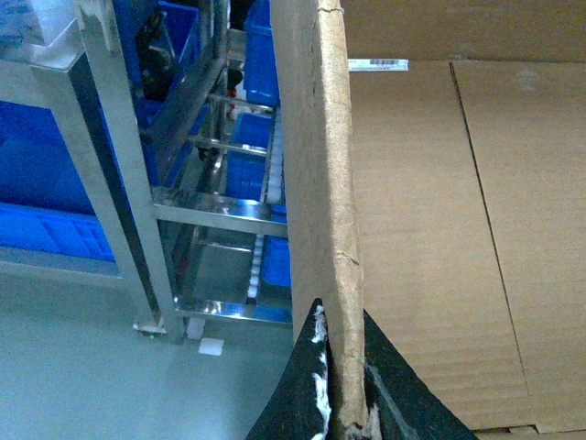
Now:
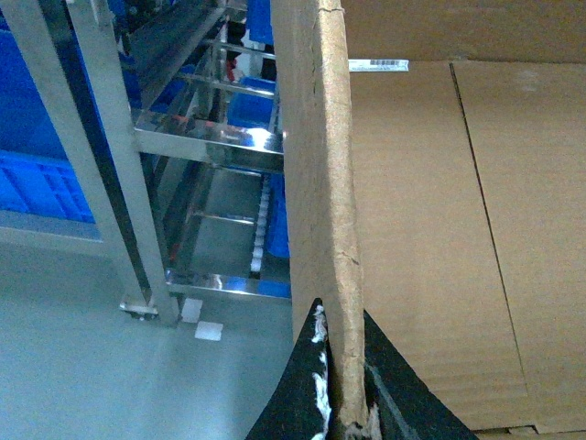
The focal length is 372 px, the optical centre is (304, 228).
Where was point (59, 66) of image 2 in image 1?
[99, 166]
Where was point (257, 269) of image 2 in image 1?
[254, 295]
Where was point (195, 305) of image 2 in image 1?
[198, 324]
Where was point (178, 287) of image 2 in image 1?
[183, 312]
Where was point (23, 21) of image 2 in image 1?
[76, 141]
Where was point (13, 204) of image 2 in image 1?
[47, 247]
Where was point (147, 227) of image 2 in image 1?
[161, 269]
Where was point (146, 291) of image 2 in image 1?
[156, 313]
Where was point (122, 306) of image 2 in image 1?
[135, 326]
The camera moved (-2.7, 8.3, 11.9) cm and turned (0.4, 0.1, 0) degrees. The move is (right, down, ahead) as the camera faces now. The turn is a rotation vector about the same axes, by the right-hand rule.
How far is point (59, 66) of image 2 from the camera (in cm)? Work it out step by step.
In image 1: (99, 166)
Lens distortion: small
Corrected for the turn = (99, 166) rotated by (-0.4, -0.1, 0) degrees = (98, 169)
Disparity in y = 169 - 66 = 103 px
Pixels from centre = 169 - 228 = -59 px
Depth = (focal length × move down - pixels from centre × move ahead) / disparity = (372 × 8.3 - (-59) × 11.9) / 103 = (3087.6 - (-702.1)) / 103 = 3789.7 / 103 = 36.8 cm
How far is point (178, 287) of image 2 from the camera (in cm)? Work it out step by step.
In image 1: (183, 312)
Lens distortion: small
Corrected for the turn = (183, 312) rotated by (-0.4, -0.1, 0) degrees = (182, 315)
Disparity in y = 315 - 287 = 28 px
Pixels from centre = 315 - 228 = 87 px
Depth = (focal length × move down - pixels from centre × move ahead) / disparity = (372 × 8.3 - 87 × 11.9) / 28 = (3087.6 - 1035.3) / 28 = 2052.3 / 28 = 73.3 cm
